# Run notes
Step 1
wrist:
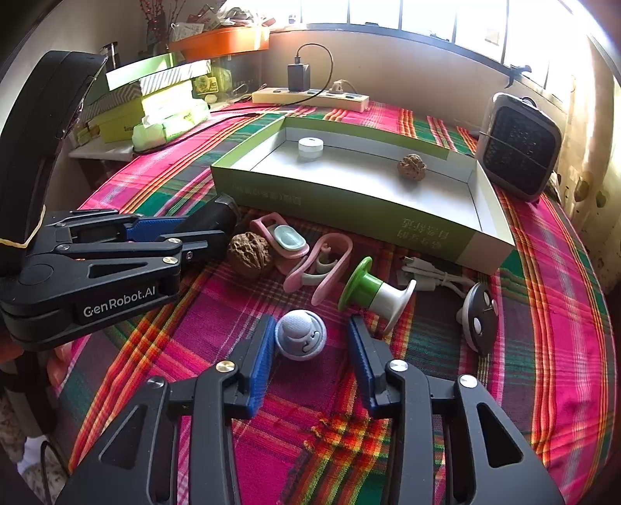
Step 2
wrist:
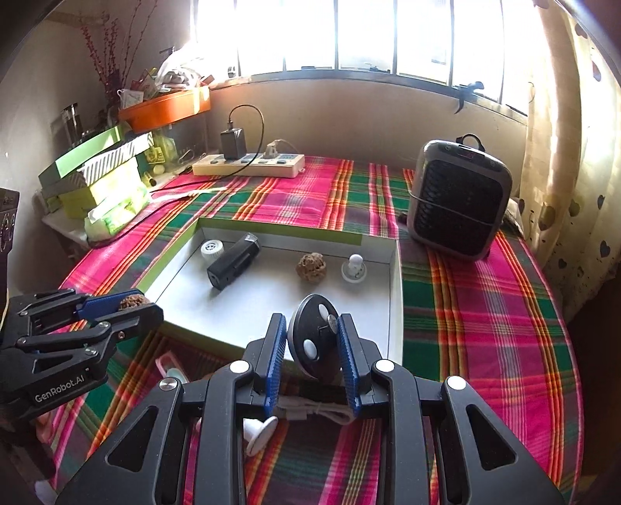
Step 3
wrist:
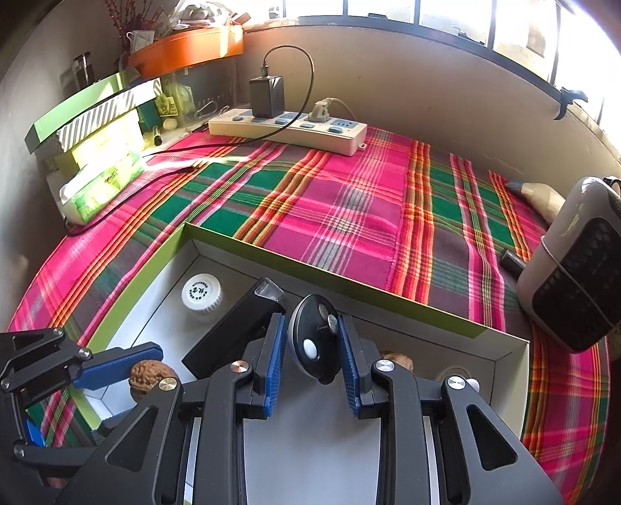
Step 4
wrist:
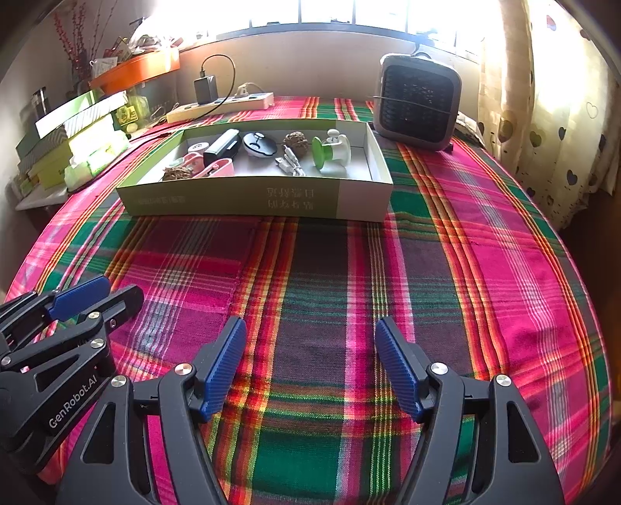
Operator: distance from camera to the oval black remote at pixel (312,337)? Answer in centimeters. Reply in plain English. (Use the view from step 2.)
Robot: The camera is 10.5 centimeters from the oval black remote at pixel (312,337).
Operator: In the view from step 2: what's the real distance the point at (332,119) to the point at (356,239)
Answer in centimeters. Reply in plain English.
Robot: Approximately 42.6 centimeters.
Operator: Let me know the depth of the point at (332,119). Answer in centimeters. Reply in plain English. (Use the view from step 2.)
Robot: Depth: 51.6 centimeters.
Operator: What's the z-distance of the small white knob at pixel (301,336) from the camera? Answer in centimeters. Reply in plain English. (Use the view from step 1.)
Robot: 9.8 centimeters.
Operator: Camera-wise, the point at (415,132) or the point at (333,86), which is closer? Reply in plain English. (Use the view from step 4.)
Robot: It looks like the point at (415,132) is nearer.
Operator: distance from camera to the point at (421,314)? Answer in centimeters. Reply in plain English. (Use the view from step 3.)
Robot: Depth: 11.5 centimeters.
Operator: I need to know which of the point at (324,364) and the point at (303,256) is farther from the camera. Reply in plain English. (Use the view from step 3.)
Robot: Farther: the point at (303,256)
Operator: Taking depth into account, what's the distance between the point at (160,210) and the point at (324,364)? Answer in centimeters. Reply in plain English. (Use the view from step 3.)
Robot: 22.4 centimeters or so.
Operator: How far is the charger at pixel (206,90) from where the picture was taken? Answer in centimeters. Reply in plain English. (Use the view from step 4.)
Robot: 39.1 centimeters or so.
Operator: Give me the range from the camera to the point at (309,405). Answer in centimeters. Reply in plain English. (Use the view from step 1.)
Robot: About 10.0 centimeters from the camera.
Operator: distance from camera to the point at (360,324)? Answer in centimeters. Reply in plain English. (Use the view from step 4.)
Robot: About 12.5 centimeters from the camera.
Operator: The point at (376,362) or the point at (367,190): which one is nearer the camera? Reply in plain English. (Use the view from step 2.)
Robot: The nearer one is the point at (376,362).
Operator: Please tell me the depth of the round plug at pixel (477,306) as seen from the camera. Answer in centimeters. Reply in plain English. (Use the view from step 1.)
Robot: It's about 10.9 centimeters away.
